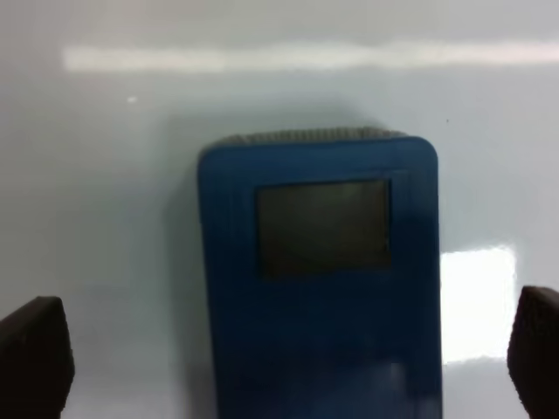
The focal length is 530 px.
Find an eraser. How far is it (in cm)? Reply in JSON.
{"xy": [319, 279], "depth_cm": 12.1}
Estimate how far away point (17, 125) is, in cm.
13.8
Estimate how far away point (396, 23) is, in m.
0.149
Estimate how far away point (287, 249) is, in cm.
12.0
